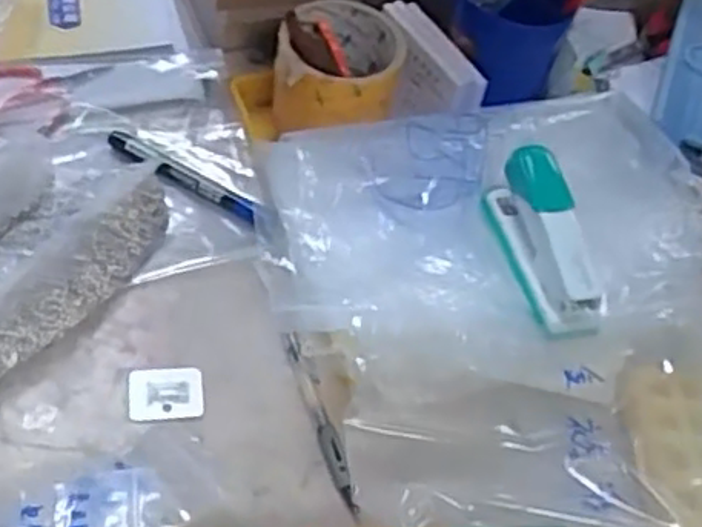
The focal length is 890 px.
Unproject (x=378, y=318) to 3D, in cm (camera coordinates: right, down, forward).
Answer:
(1.6, 3.2, 51.4)

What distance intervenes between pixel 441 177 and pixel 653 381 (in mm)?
191

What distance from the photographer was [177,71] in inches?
27.25

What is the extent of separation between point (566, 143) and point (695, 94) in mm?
139

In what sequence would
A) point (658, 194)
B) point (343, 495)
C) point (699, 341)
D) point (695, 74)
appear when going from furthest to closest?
1. point (695, 74)
2. point (658, 194)
3. point (699, 341)
4. point (343, 495)

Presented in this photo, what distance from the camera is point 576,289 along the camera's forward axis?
0.541m

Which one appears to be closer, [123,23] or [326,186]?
[326,186]

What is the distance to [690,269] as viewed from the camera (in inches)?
22.22

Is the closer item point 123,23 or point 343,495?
point 343,495

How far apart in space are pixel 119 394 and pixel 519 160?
0.969 feet

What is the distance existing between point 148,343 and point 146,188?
0.111 meters

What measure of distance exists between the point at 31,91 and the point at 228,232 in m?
0.197

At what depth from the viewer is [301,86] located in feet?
1.938

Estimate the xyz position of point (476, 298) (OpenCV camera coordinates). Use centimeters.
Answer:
(7.5, 2.1, 53.6)

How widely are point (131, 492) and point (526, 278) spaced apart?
270mm

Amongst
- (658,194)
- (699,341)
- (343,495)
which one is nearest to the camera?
(343,495)

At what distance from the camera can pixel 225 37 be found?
700 mm

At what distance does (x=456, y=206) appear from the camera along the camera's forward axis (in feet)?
2.028

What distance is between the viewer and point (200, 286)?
0.597m

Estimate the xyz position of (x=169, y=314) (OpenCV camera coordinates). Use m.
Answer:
(-0.119, 0.033, 0.581)

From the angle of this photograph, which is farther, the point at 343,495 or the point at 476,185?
the point at 476,185

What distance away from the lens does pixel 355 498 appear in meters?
0.514

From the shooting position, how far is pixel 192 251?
62.0 cm
